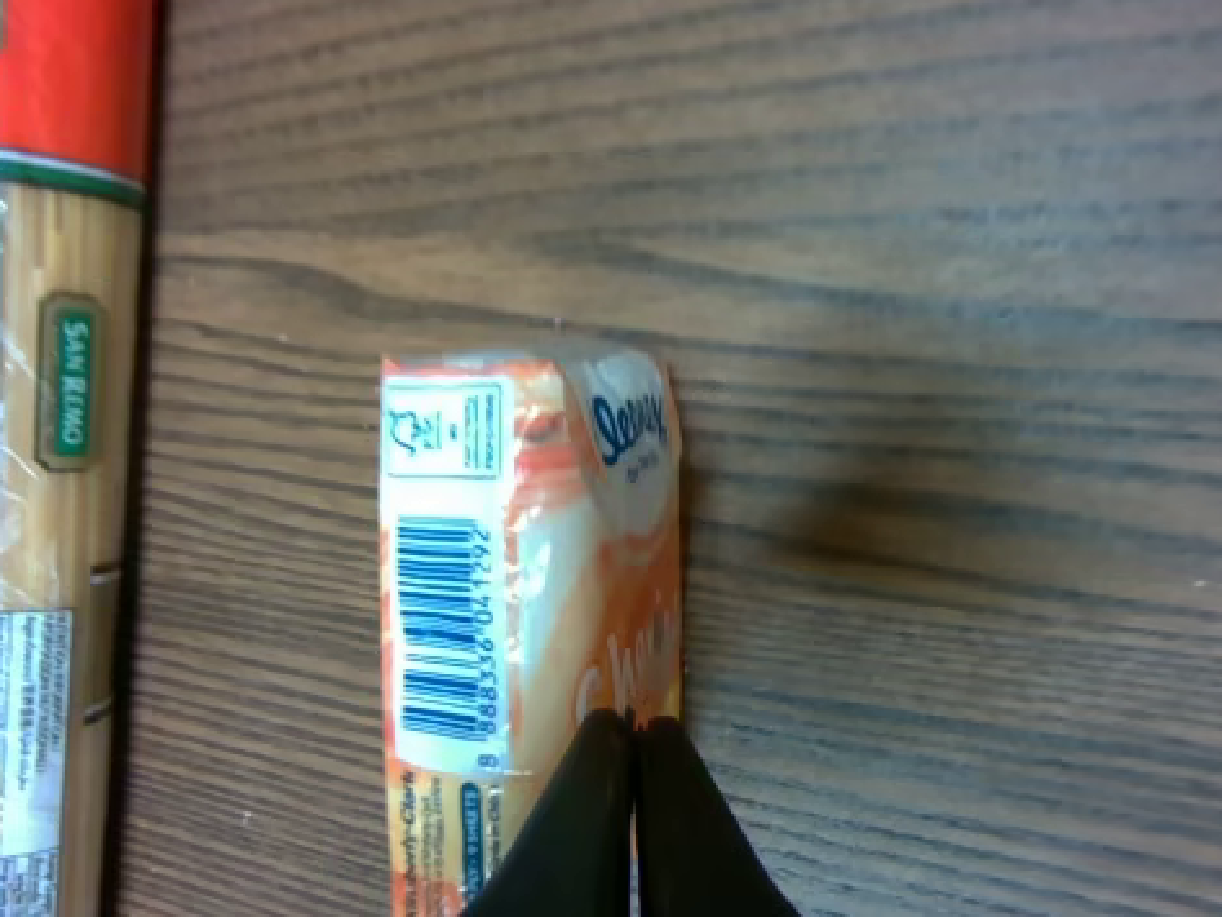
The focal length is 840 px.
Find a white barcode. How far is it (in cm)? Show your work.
Pixel: (450, 585)
Endpoints: (448, 516), (453, 770)
Span in the image = √((453 − 448)² + (770 − 516)²) = 254 px
Actual span ≈ 2.9 cm
Depth = focal length × actual span / span in the image = 840 × 2.9 / 254 = 9.6 cm
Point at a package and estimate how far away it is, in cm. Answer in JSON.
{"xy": [530, 443], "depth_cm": 9.2}
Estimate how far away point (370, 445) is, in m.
0.160
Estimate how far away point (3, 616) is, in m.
0.155
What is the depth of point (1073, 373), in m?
0.125
